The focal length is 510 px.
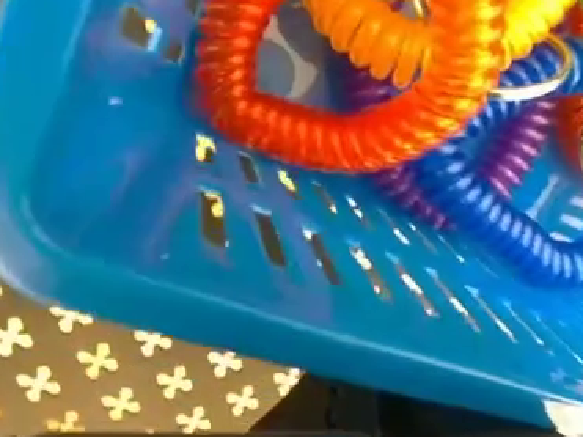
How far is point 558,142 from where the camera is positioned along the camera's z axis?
125 millimetres

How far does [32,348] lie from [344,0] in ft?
0.291

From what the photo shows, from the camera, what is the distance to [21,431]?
0.353 feet

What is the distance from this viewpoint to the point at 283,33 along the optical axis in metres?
0.110

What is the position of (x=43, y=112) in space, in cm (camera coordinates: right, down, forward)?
(-2.1, -0.9, 4.5)

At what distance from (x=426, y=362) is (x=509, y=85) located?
0.072m

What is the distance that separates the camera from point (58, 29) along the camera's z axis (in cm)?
4.4

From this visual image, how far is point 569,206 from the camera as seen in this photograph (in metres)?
0.130

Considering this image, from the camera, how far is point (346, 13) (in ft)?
0.308

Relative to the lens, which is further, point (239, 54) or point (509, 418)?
point (239, 54)

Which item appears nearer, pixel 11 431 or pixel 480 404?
pixel 480 404

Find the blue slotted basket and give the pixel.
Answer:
[227, 297]

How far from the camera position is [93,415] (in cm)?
11.0

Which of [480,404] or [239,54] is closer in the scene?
[480,404]

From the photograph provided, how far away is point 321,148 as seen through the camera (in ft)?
0.321

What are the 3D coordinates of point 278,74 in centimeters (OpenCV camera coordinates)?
(-0.2, -3.1, 11.1)
